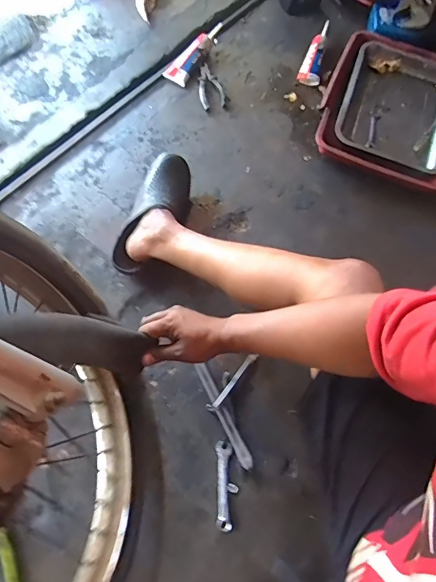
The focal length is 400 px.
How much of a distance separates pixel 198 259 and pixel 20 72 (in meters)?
0.771

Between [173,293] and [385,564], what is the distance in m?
0.589

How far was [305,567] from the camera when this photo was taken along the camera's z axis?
67.5 centimetres

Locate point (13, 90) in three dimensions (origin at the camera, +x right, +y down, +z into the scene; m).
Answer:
(-0.522, -0.512, 1.033)

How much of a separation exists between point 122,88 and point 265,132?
392 mm

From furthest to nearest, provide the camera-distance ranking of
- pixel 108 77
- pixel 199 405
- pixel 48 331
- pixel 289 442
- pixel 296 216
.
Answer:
pixel 108 77, pixel 296 216, pixel 199 405, pixel 289 442, pixel 48 331

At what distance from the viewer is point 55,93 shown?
1034 millimetres

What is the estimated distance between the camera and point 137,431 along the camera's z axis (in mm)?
584

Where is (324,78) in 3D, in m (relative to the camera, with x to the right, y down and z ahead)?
(0.288, -0.573, 1.089)

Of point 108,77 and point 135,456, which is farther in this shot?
point 108,77

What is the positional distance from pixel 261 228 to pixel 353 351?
50.4 cm

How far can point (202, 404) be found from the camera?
77.2 centimetres

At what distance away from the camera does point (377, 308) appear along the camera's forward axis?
41.3 cm

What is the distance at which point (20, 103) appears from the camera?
40.15 inches

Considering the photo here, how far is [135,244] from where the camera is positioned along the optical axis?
0.794 meters

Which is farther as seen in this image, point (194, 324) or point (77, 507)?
point (77, 507)

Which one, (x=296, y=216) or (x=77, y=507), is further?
(x=296, y=216)

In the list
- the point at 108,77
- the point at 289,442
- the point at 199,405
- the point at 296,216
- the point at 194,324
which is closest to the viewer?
the point at 194,324

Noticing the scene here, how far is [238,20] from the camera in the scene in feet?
3.774

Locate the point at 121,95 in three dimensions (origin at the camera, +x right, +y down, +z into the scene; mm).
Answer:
(-249, -506, 1045)

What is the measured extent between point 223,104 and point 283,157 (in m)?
0.214

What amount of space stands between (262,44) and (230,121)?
0.948 ft

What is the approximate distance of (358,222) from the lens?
3.008 feet
